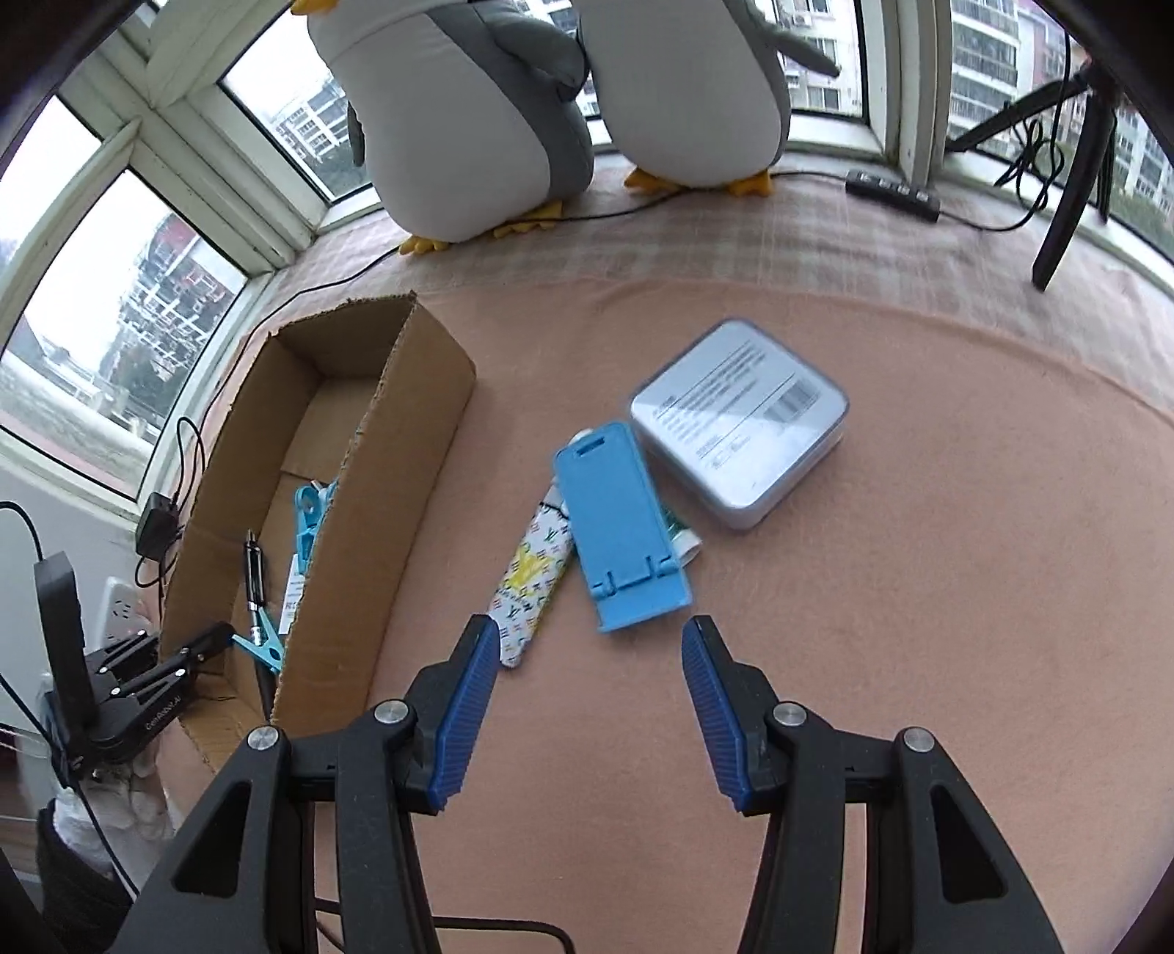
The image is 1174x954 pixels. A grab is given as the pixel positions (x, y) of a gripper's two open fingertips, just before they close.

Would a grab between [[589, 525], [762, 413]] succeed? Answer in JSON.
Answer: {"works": false, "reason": "too_narrow"}

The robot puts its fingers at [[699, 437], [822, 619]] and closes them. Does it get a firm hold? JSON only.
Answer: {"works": false, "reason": "finger_hits_object"}

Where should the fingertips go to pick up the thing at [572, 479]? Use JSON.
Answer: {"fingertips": [[621, 415], [804, 511]]}

